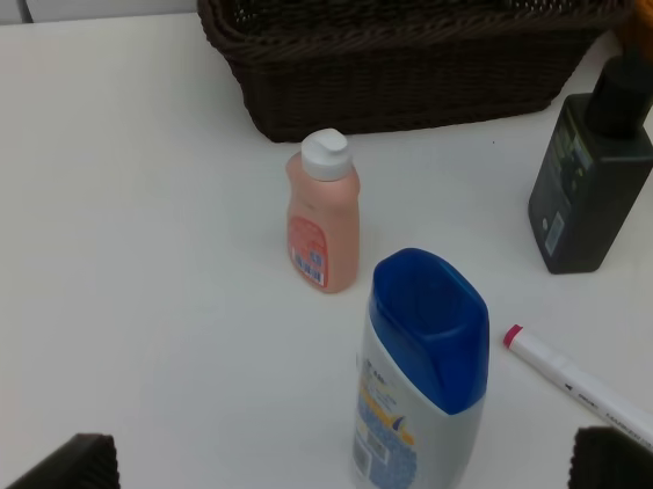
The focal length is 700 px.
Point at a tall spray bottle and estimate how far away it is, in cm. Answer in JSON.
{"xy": [418, 382], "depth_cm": 26.2}
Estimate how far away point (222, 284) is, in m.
0.461
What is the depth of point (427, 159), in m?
0.532
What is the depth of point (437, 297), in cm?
25.4
